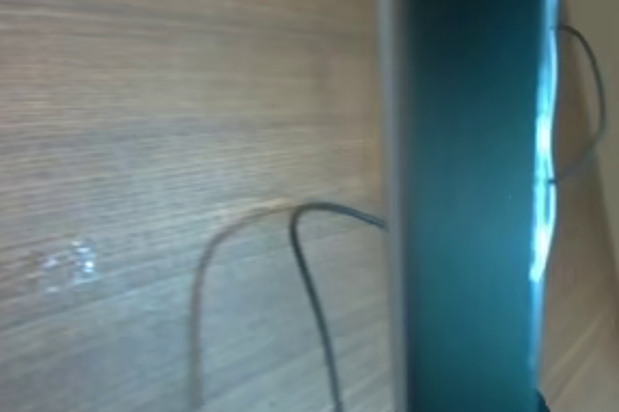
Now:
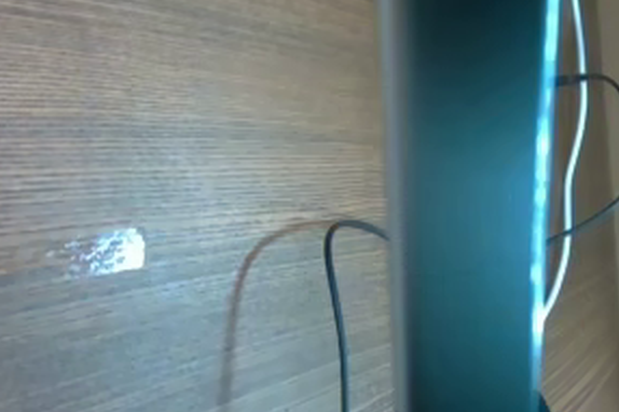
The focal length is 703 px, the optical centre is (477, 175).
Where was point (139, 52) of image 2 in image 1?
[60, 58]
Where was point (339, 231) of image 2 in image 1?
[305, 216]
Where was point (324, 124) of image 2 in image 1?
[275, 109]
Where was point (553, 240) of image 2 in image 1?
hidden
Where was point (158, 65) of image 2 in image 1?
[83, 69]
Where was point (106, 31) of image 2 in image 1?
[20, 40]
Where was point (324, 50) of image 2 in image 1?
[266, 33]
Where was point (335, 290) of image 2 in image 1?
[309, 276]
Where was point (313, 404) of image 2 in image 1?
[301, 393]
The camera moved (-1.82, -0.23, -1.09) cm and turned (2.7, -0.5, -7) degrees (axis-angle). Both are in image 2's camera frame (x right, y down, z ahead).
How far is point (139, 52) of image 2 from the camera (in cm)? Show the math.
Same point in image 1: (60, 58)
Lens distortion: small
Corrected for the turn = (60, 58) rotated by (-2.7, 0.5, 7) degrees = (87, 43)
Shift in x = 87 − 139 = -52 px
Pixels from centre = 87 − 477 = -390 px
Depth = (focal length × move right − pixels from centre × move ahead) ÷ shift = (703 × (-1.82) − (-390) × (-1.09)) ÷ (-52) = (-1279.46 − 425.1) ÷ (-52) = -1704.56 ÷ (-52) = 32.8 cm
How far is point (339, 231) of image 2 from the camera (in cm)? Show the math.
Same point in image 1: (305, 216)
Lens distortion: small
Corrected for the turn = (305, 216) rotated by (-2.7, 0.5, 7) degrees = (305, 228)
Shift in x = 305 − 339 = -34 px
Pixels from centre = 305 − 477 = -172 px
Depth = (focal length × move right − pixels from centre × move ahead) ÷ shift = (703 × (-1.82) − (-172) × (-1.09)) ÷ (-34) = (-1279.46 − 187.48) ÷ (-34) = -1466.94 ÷ (-34) = 43.1 cm
